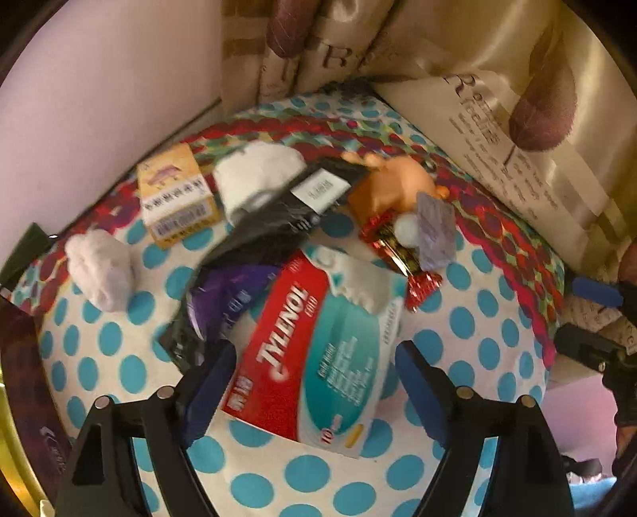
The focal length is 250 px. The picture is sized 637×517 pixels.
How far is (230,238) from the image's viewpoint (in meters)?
0.115

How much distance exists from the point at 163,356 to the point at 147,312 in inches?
1.25

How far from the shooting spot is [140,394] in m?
0.105

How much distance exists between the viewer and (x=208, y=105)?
0.701ft

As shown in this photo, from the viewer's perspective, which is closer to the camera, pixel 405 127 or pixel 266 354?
pixel 266 354

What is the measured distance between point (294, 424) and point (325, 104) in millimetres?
356

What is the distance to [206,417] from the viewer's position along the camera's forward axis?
7.1cm

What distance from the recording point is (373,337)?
118mm

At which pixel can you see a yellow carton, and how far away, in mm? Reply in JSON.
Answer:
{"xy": [175, 195], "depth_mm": 139}

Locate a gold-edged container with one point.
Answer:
[10,457]

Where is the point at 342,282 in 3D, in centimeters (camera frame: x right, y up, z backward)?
(1.5, -0.4, -13.0)

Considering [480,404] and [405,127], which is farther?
[405,127]

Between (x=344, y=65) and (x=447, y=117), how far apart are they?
154 mm

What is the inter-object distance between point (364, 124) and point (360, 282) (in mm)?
233

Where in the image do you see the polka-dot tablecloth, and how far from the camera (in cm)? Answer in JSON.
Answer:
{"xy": [490, 354], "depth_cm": 13.6}

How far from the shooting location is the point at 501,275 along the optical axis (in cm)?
17.0

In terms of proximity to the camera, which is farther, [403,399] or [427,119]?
[427,119]

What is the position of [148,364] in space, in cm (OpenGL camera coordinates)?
(-9.9, -5.4, -11.5)

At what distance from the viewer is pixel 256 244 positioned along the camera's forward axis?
0.117m

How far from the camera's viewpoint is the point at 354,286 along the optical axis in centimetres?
13.0
